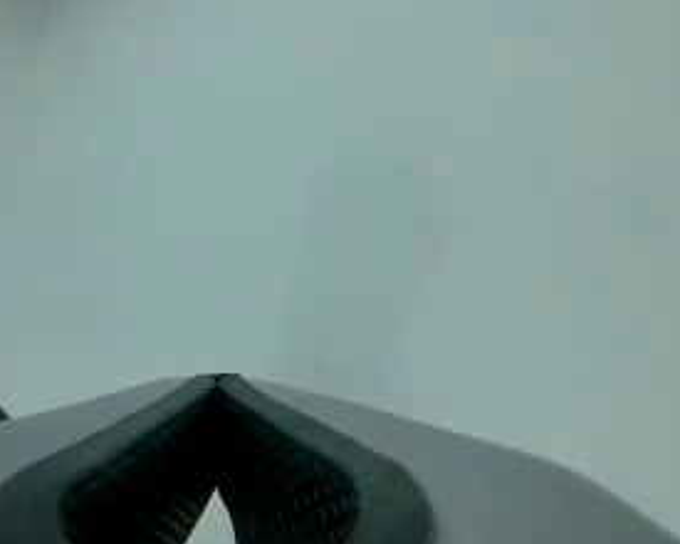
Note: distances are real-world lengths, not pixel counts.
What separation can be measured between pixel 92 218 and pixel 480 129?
2.594 feet

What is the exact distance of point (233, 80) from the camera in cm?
67.3

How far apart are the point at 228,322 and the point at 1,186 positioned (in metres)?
1.046

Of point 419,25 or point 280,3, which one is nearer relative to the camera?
point 419,25

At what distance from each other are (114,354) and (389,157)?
60.2cm

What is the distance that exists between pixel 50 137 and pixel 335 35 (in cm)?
89.6

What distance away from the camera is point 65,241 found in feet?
2.402

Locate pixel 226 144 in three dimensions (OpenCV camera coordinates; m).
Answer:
(-0.205, -0.236, 0.648)

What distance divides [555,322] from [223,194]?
1.741 feet

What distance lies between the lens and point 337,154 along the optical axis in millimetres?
582

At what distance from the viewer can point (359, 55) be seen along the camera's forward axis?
1.969 ft

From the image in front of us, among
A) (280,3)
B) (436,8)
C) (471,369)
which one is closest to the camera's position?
(471,369)

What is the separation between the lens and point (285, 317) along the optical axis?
0.559 m

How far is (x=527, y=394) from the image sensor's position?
46.1cm

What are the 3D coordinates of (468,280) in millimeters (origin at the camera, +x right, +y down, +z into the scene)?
(164, 13, 502)

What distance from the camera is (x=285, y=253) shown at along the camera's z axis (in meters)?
0.576

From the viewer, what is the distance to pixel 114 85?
79.2cm

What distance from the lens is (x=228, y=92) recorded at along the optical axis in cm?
66.9

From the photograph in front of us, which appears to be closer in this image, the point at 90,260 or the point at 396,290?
the point at 396,290

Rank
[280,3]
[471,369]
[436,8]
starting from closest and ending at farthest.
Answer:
[471,369] < [436,8] < [280,3]

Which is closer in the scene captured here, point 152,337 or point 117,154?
point 152,337

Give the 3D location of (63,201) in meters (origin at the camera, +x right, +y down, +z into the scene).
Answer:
(-0.695, -0.158, 0.766)

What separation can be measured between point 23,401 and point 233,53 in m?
0.958
